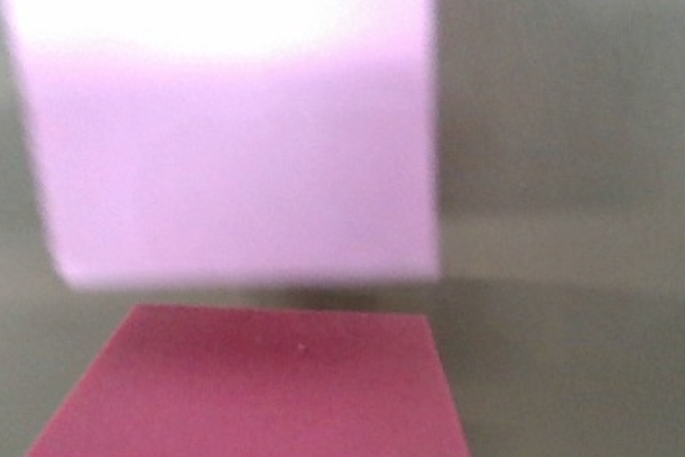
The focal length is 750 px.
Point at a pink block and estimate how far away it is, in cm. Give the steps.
Location: (219, 22)
Edge pixels: (20, 89), (431, 57)
Size in pixels = √((431 − 20)² + (89 − 57)²) = 412 px
True size ≈ 5.9 cm
Distance from the camera = focal length × true size / size in pixels = 750 × 5.9 / 412 = 10.7 cm
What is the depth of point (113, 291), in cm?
18.8
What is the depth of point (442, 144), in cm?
16.5
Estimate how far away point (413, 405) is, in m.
0.119
